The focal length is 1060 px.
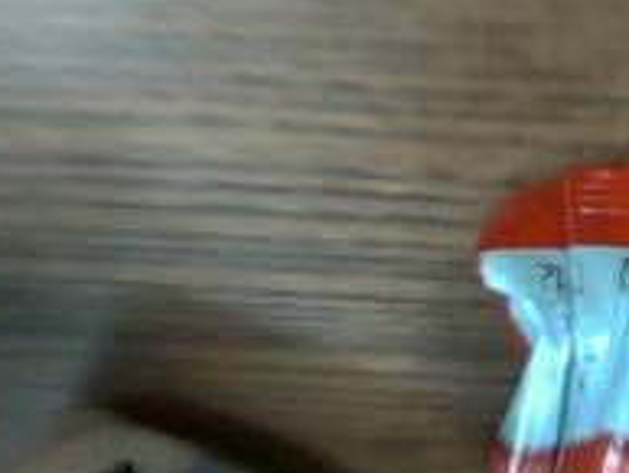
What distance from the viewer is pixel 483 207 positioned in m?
0.13

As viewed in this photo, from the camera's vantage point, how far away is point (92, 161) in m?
0.14

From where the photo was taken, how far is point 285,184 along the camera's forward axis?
0.14 metres

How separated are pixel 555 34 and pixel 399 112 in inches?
0.84

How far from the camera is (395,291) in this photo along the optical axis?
137 millimetres

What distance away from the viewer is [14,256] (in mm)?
149

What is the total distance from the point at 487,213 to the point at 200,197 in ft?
0.12

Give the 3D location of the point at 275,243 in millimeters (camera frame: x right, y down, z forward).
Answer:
(-4, 1, 139)

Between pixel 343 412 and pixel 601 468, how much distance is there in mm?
38

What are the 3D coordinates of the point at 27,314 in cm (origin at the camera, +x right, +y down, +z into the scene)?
(-3.7, 1.0, 15.2)

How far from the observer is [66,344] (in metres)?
0.15

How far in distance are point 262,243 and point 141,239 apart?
1.6 cm

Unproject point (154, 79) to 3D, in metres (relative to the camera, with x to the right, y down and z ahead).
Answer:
(-0.019, -0.020, 0.136)

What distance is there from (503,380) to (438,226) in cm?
2.2

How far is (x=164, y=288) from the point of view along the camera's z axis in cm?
14.5

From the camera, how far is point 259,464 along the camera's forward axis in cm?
15.1

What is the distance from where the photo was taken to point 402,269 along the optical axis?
0.14 m
